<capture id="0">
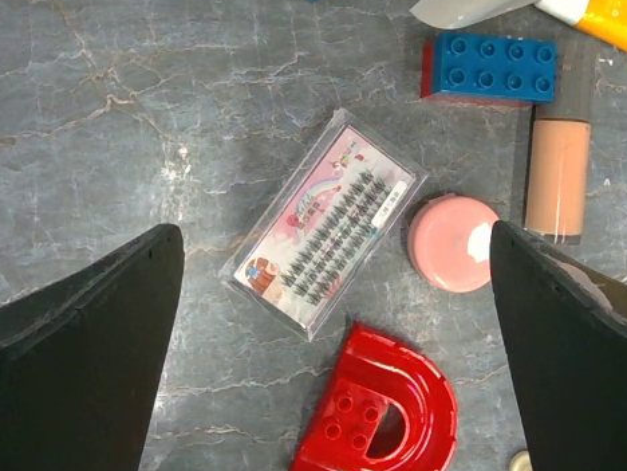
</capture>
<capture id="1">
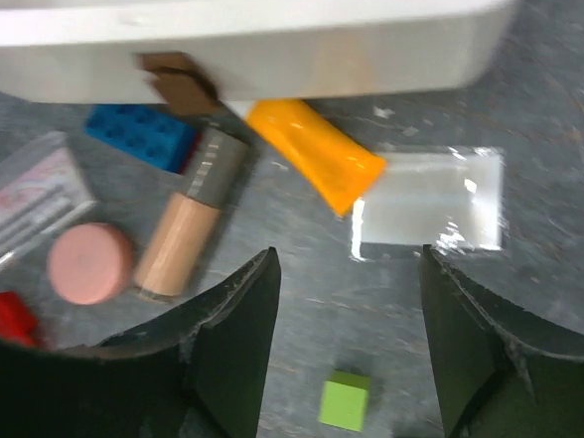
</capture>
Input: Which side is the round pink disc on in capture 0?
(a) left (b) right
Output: (b) right
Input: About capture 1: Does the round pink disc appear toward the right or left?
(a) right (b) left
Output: (b) left
